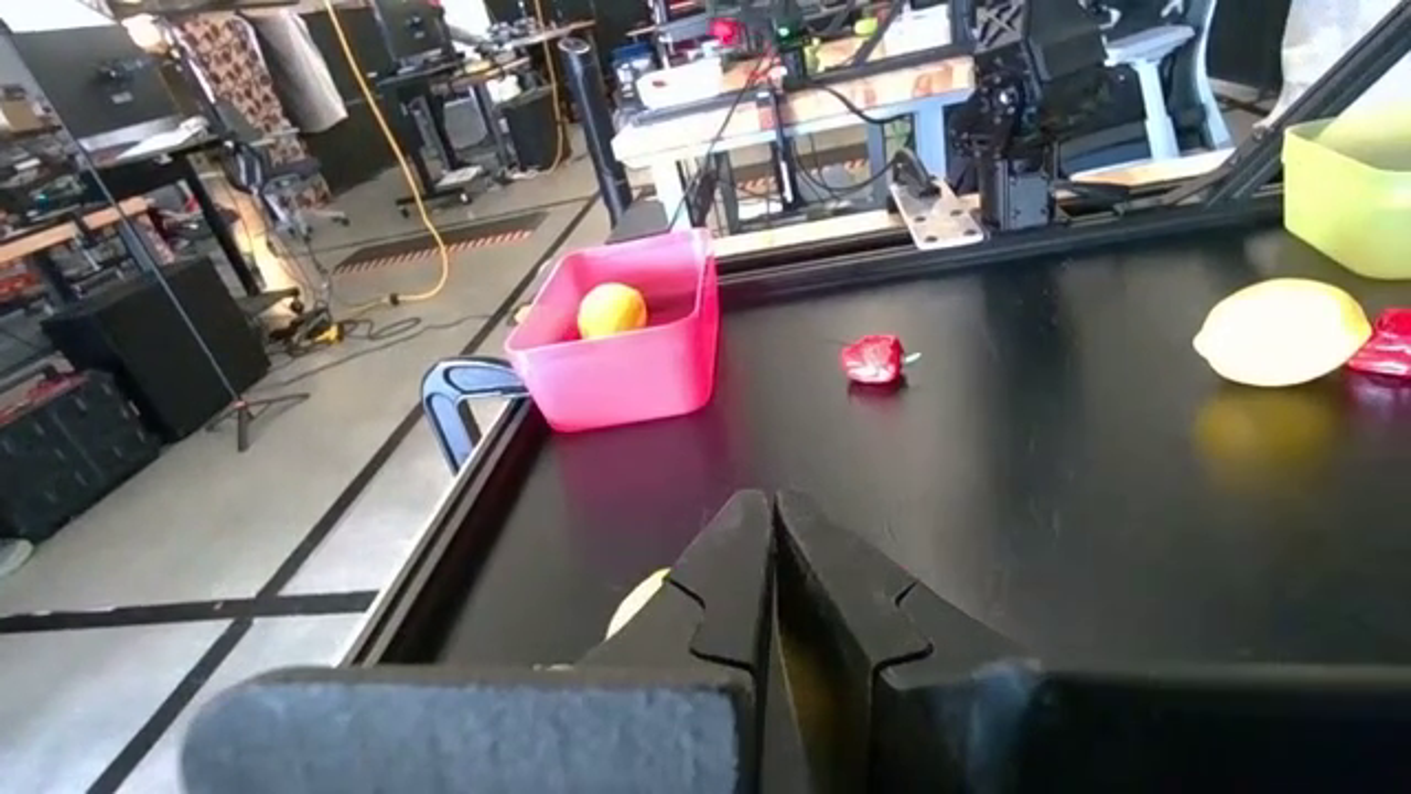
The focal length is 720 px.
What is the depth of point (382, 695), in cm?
3.4
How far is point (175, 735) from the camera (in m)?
1.467
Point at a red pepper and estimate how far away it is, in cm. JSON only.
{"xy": [869, 360], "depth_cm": 44.0}
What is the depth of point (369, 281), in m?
3.982
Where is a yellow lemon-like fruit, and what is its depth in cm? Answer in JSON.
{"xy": [1286, 329], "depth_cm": 34.0}
